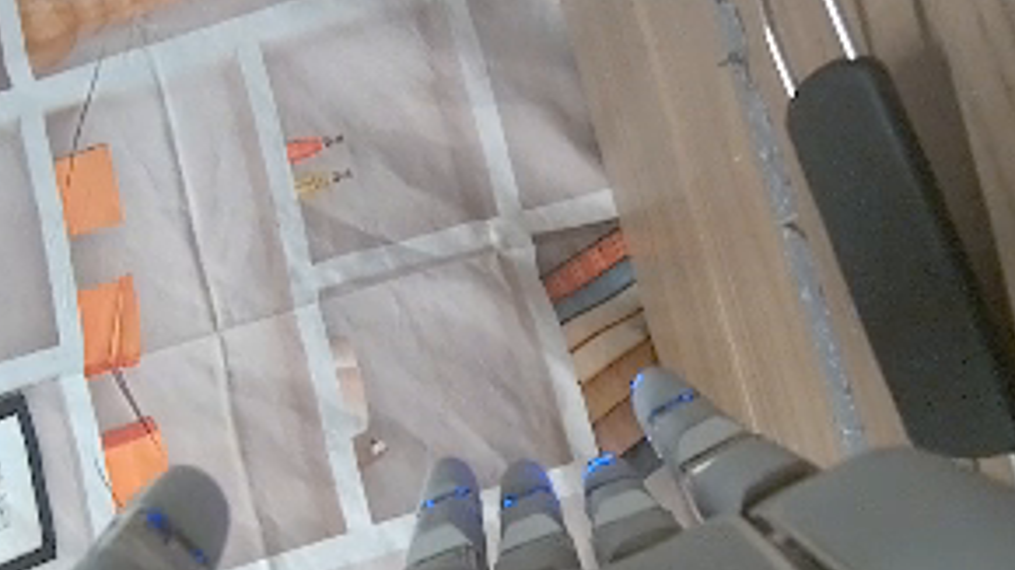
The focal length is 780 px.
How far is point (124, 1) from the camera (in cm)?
55.9
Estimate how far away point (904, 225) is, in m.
0.171
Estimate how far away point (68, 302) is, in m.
0.530
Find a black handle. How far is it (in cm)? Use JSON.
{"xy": [908, 246], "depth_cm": 17.2}
